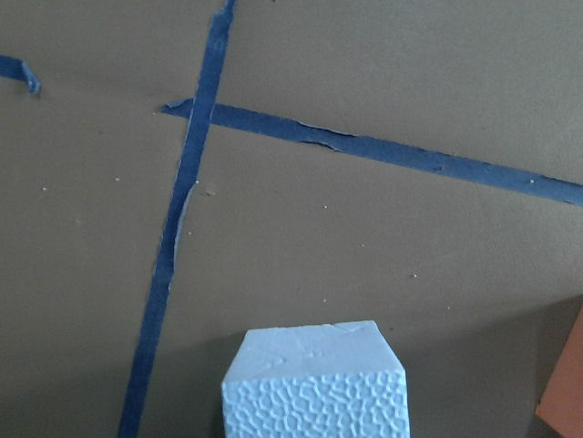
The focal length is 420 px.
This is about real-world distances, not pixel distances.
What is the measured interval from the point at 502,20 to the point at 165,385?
0.756 ft

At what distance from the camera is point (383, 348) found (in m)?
0.157

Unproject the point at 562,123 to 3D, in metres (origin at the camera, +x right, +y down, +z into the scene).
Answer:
(0.123, -0.043, 0.191)

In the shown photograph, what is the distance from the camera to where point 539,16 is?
19.1 centimetres

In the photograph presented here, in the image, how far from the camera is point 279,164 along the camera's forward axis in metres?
0.196

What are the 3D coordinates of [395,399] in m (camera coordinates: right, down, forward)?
(0.033, 0.058, 0.134)

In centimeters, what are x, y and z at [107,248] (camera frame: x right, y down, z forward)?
(-8.8, 1.5, 20.0)

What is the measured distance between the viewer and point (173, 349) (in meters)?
0.199

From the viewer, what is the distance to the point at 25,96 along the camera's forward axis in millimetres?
200

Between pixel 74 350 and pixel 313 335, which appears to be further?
pixel 74 350

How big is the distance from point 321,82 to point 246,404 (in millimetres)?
139

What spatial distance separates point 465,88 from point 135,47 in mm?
154

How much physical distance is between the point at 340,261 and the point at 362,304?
2.2cm

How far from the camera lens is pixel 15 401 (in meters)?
0.203

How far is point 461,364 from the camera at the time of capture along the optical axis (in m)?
0.194

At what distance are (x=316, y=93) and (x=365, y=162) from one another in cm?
3.9

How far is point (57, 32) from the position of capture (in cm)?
19.9

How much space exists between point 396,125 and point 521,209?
6.9cm

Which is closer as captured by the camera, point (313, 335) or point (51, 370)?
point (313, 335)

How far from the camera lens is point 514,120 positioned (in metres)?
0.192
